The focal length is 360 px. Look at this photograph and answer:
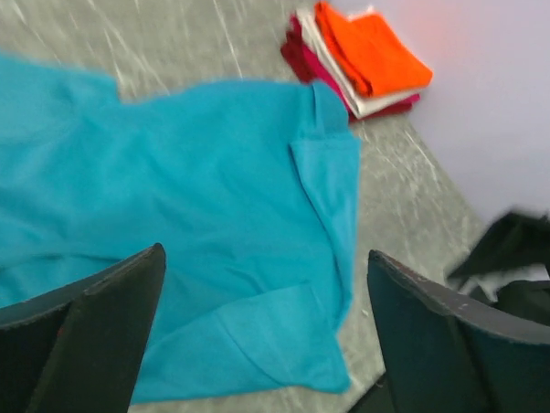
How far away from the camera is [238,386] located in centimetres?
37.0

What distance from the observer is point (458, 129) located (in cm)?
77.2

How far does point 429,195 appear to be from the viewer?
0.711 m

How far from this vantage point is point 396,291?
0.361ft

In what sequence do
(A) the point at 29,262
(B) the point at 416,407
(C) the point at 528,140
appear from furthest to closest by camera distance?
(C) the point at 528,140 > (A) the point at 29,262 > (B) the point at 416,407

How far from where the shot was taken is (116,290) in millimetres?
105

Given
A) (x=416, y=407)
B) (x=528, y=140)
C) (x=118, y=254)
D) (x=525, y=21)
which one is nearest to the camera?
(x=416, y=407)

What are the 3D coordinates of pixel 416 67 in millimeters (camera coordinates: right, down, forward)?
(284, -280, 717)

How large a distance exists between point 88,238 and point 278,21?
23.12 inches

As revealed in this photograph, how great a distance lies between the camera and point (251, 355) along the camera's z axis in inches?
15.43

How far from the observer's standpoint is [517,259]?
0.269 meters

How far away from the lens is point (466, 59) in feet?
2.361

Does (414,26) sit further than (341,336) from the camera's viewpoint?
Yes

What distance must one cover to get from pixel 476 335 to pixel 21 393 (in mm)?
88

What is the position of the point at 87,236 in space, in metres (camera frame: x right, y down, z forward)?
(-0.195, 0.031, 0.371)

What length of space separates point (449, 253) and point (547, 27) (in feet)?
1.399

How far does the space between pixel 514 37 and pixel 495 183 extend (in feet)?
0.918

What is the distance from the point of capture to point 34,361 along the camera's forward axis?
0.071 meters

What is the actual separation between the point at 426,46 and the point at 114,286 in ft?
2.775

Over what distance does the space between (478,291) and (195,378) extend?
51.6 cm

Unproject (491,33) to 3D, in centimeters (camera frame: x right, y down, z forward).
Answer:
(41.2, -33.0, 67.6)

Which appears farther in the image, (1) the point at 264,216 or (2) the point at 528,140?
(2) the point at 528,140
